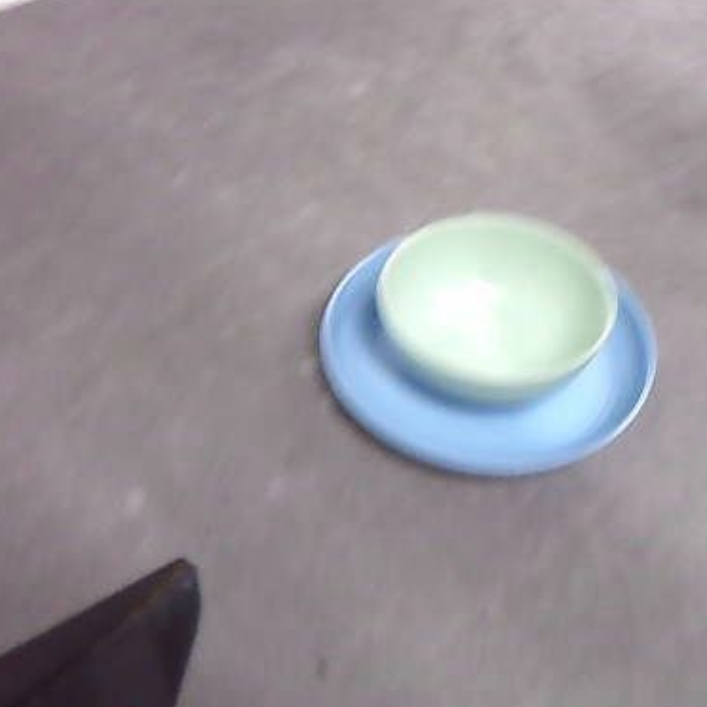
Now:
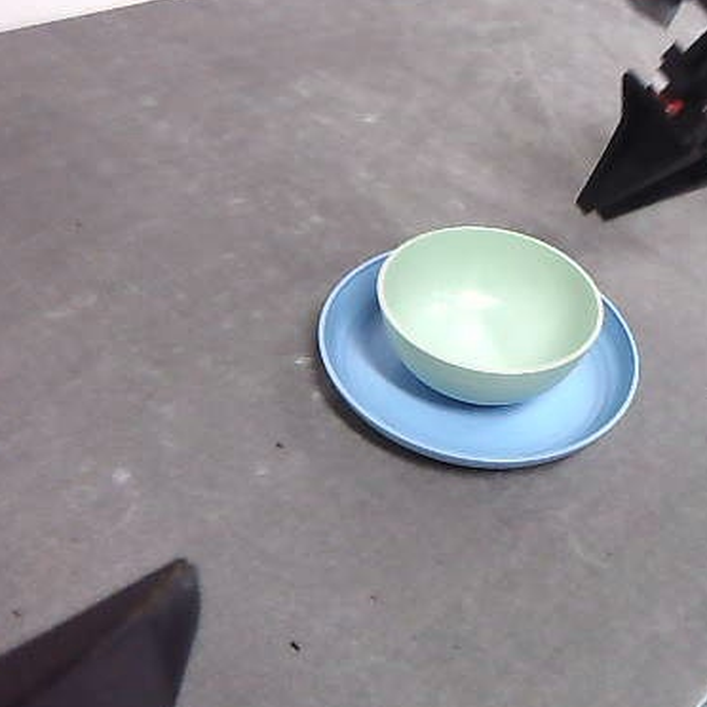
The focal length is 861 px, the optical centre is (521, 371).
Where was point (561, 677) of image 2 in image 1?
[591, 687]
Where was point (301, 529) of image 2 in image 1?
[320, 548]
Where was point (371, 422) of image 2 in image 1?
[383, 432]
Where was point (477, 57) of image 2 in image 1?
[468, 11]
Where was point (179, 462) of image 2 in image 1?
[191, 485]
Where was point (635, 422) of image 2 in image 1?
[652, 408]
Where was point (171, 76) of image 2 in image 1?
[150, 56]
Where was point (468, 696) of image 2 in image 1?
out of view
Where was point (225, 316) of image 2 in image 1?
[225, 321]
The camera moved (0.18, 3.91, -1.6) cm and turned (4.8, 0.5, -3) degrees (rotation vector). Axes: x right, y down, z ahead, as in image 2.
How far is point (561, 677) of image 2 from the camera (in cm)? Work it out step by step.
Same point in image 1: (591, 687)
Lens distortion: small
Without the rotation = (591, 687) rotated by (-4.8, -0.5, 3) degrees = (567, 775)
Disparity in y = 775 − 677 = 98 px
Pixels from centre = 775 − 371 = 404 px
Depth = (focal length × move down − pixels from centre × move ahead) / disparity = (861 × 3.91 − 404 × (-1.6)) / 98 = (3366.51 − (-646.4)) / 98 = 4012.91 / 98 = 40.9 cm
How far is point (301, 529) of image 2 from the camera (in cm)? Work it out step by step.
Same point in image 1: (320, 548)
Lens distortion: small
Without the rotation = (320, 548) rotated by (-4.8, -0.5, 3) degrees = (297, 614)
Disparity in y = 614 − 529 = 85 px
Pixels from centre = 614 − 371 = 243 px
Depth = (focal length × move down − pixels from centre × move ahead) / disparity = (861 × 3.91 − 243 × (-1.6)) / 85 = (3366.51 − (-388.8)) / 85 = 3755.31 / 85 = 44.2 cm
